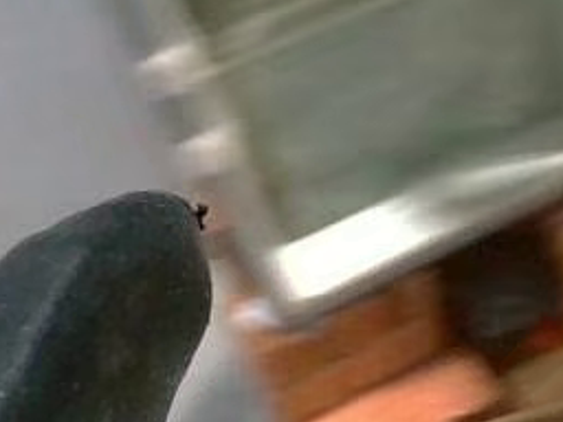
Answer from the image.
Q: Give me the range from the camera to point (232,236). (in centimetres)
A: 83cm
Q: distance from camera to point (359,293) (centimetres)?
A: 92cm
Q: nearer the camera? point (282,385) or point (139,324)
A: Point (139,324)
Q: which is nearer, point (374,69) or point (166,69)
A: Point (166,69)
